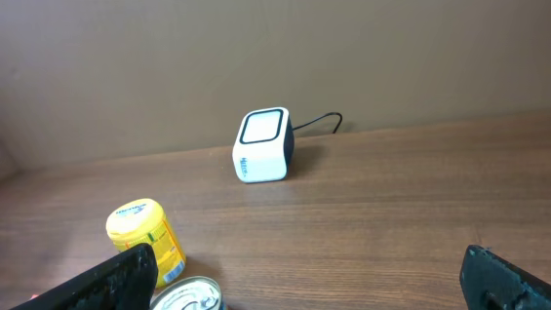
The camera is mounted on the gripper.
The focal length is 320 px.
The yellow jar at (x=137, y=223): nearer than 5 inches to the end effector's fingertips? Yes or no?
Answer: no
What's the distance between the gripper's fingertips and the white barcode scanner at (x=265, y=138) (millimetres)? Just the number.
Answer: 439
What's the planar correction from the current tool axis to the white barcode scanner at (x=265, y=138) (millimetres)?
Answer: left by 75 / down by 141
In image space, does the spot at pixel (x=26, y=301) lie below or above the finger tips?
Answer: below
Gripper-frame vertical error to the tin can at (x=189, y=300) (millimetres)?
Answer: down by 186
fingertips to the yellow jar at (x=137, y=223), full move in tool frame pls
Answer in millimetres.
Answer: left by 182 / down by 144 / forward by 193
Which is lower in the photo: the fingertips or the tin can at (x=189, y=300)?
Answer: the tin can at (x=189, y=300)
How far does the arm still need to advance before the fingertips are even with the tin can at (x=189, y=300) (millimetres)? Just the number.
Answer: 134
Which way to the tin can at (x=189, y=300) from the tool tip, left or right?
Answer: left
